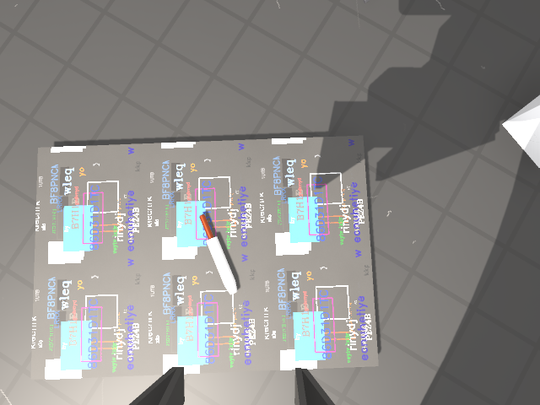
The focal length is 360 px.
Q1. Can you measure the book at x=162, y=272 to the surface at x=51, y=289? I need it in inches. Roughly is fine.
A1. 3 in.

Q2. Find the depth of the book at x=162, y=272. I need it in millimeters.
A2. 252 mm.

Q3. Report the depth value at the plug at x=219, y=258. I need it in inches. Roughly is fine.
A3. 10 in.

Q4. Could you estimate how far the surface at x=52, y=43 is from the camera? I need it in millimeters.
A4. 285 mm.

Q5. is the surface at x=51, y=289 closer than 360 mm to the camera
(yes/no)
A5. Yes.

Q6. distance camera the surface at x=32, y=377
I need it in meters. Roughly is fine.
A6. 0.24 m.

